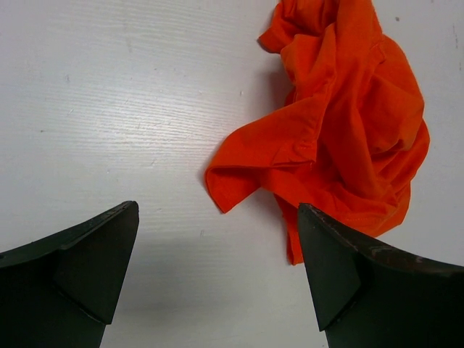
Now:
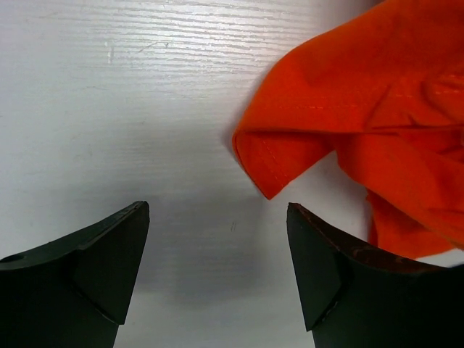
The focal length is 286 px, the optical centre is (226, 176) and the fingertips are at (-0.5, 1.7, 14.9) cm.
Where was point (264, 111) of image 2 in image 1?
[223, 157]
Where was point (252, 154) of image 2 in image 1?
[215, 184]
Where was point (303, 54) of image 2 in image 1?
[241, 132]
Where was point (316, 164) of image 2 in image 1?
[251, 195]
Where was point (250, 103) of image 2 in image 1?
[215, 154]
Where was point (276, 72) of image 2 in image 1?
[228, 139]
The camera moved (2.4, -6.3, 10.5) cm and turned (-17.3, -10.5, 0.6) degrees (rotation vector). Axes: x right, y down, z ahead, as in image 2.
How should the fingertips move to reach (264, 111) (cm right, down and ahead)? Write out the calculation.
In image 1: (223, 157)
Lens distortion: small
With the camera's turn undone = (223, 157) rotated by (17.3, 10.5, -0.6) degrees = (277, 64)
Shift in y = 64 - 111 = -47 px
Pixels from centre = 64 - 176 = -112 px
Depth = (focal length * move down - pixels from centre * move ahead) / shift = (286 * (-6.3) - (-112) * 10.5) / (-47) = (-1801.8 - (-1176)) / (-47) = -625.8 / (-47) = 13.3 cm
Right of the camera = (x - centre x) * depth / focal length = (264 - 226) * 13.3 / 286 = 1.8 cm
Down from the camera = (y - centre y) * depth / focal length = (111 - 176) * 13.3 / 286 = -3.0 cm
Offset = (right, down, depth) - fingertips = (1.8, -3.0, 13.3) - (-0.5, 1.7, 14.9) = (2.3, -4.7, -1.6) cm
Between the fingers? no
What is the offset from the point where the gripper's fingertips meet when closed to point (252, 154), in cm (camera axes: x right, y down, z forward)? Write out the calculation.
In image 1: (215, 184)
Lens distortion: small
With the camera's turn undone = (215, 184) rotated by (17.3, 10.5, -0.6) degrees = (268, 95)
Shift in y = 95 - 154 = -59 px
Pixels from centre = 95 - 176 = -81 px
Depth = (focal length * move down - pixels from centre * move ahead) / shift = (286 * (-6.3) - (-81) * 10.5) / (-59) = (-1801.8 - (-850.5)) / (-59) = -951.3 / (-59) = 16.1 cm
Right of the camera = (x - centre x) * depth / focal length = (252 - 226) * 16.1 / 286 = 1.5 cm
Down from the camera = (y - centre y) * depth / focal length = (154 - 176) * 16.1 / 286 = -1.2 cm
Offset = (right, down, depth) - fingertips = (1.5, -1.2, 16.1) - (-0.5, 1.7, 14.9) = (2.0, -2.9, 1.2) cm
Between the fingers? no
